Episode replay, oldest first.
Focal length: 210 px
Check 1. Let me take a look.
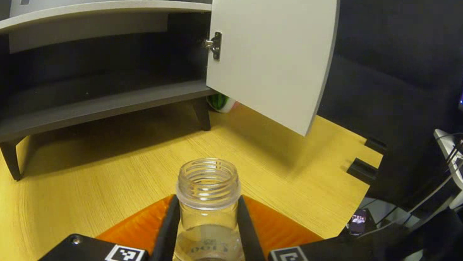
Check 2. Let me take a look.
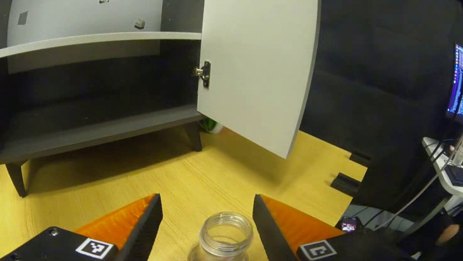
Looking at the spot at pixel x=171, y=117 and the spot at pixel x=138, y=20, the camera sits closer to the spot at pixel x=171, y=117.
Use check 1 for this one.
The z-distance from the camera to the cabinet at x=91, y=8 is 18 centimeters.
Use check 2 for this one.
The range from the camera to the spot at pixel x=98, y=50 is 40 centimeters.
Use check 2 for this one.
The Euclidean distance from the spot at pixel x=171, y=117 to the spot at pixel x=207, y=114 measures 7 centimeters.
